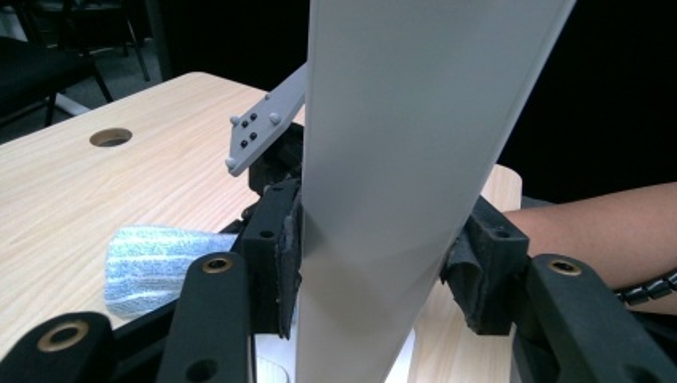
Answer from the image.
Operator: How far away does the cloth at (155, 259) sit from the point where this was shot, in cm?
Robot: 23.8 cm
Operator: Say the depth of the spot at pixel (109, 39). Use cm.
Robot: 203.4 cm
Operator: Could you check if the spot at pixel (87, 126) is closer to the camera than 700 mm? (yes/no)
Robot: Yes
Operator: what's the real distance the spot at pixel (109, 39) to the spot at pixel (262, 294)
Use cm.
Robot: 254.8 cm
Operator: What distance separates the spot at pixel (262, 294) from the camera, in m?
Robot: 0.074 m
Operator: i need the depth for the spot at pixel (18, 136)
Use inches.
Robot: 55.8 in
